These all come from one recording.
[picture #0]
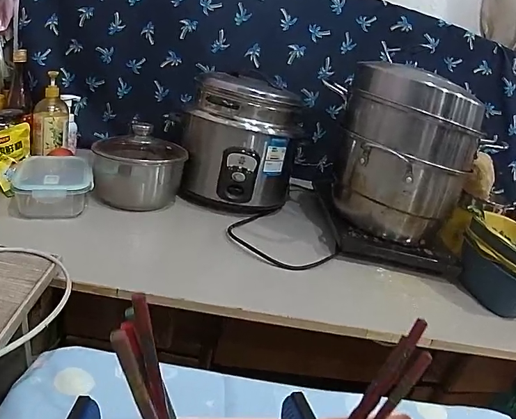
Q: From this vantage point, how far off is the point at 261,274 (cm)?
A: 66.8cm
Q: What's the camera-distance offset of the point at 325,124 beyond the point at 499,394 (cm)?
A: 26.4cm
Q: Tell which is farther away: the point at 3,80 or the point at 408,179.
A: the point at 3,80
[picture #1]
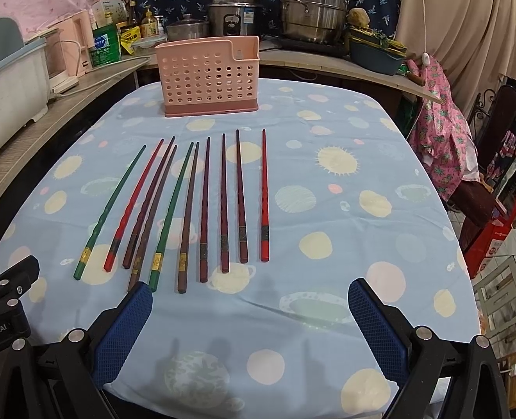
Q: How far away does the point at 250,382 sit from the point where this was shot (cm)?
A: 15.3cm
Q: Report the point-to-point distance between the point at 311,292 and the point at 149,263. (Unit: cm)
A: 16.0cm
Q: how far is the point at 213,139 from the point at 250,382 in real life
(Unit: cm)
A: 33.2cm
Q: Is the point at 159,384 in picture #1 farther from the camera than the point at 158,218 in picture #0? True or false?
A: false
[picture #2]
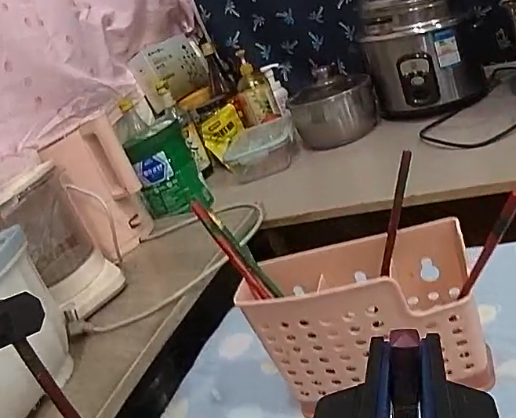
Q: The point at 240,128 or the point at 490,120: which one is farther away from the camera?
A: the point at 240,128
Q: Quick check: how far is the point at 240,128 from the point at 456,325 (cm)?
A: 90.0cm
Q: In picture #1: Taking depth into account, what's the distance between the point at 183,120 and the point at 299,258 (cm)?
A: 33.4cm
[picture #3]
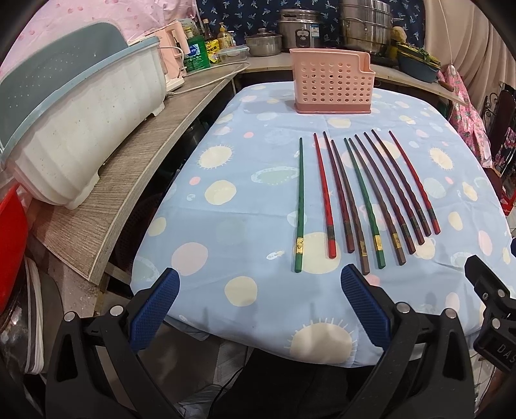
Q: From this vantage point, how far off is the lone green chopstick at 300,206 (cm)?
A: 25.0cm
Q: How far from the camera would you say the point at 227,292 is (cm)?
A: 19.8cm
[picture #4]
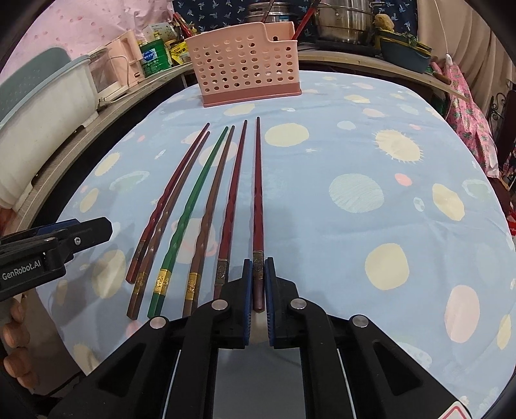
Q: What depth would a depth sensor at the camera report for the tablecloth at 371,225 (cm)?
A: 13.3cm
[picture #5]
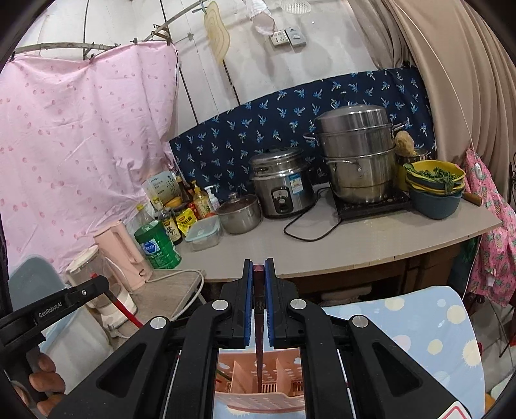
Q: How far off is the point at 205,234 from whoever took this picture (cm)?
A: 75.5cm
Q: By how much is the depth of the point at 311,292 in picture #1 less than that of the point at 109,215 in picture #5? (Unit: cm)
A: 46.3cm
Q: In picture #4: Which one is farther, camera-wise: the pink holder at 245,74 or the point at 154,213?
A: the pink holder at 245,74
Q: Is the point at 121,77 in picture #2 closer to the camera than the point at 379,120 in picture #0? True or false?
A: false
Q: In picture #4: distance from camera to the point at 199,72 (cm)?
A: 27.4cm
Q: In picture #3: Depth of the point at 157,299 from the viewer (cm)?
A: 8.1cm
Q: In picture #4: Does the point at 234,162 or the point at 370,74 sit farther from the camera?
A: the point at 370,74
